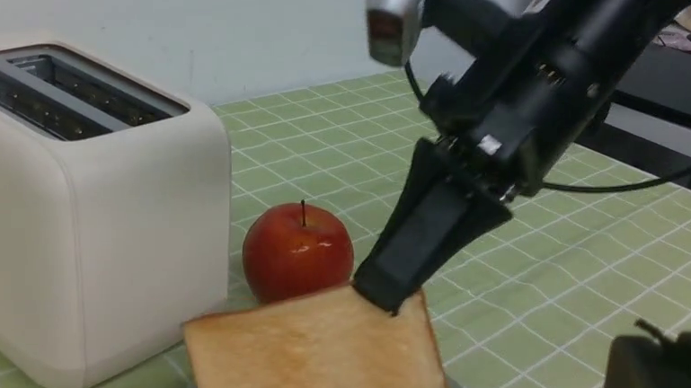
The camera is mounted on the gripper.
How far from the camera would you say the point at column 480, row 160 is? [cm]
About 35.8 cm from the camera.
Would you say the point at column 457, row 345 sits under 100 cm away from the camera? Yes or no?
Yes
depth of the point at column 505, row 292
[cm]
The point at column 505, row 292 sits about 67.6 cm away.
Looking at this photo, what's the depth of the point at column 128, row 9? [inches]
It's roughly 32.2 in from the lens.
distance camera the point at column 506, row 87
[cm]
It's 35.7 cm away.
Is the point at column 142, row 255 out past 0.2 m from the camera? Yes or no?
Yes
